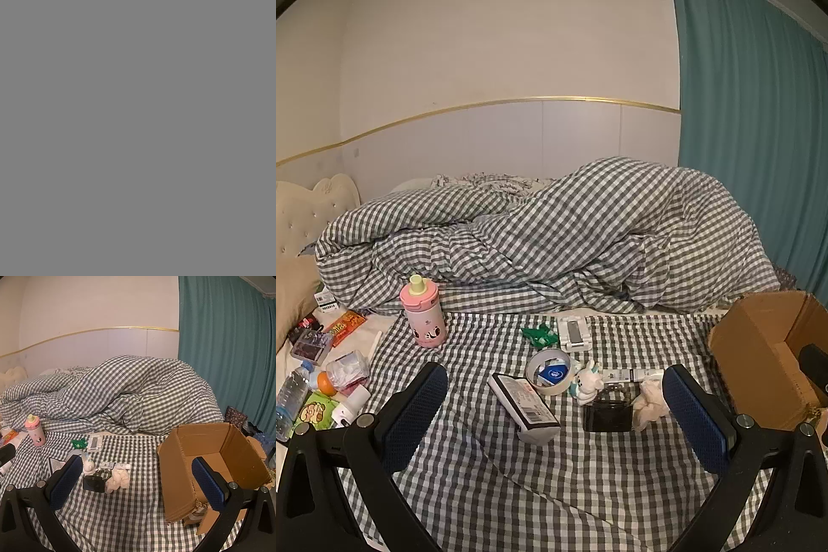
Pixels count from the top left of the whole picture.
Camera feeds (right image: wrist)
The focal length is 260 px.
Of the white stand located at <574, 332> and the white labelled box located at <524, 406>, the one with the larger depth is the white stand.
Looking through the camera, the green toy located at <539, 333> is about 20.4 inches away.
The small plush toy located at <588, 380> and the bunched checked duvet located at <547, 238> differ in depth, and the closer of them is the small plush toy.
